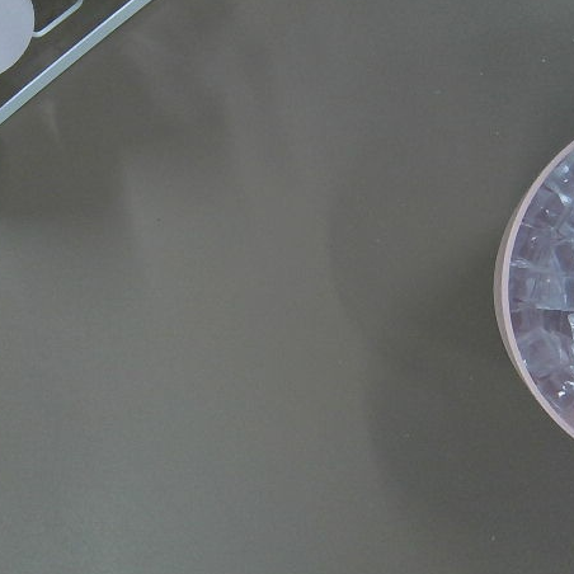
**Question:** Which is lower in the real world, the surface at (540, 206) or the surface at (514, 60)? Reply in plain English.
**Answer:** The surface at (514, 60) is lower.

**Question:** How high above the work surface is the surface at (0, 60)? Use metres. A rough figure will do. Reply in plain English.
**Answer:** Its height is 0.09 metres.

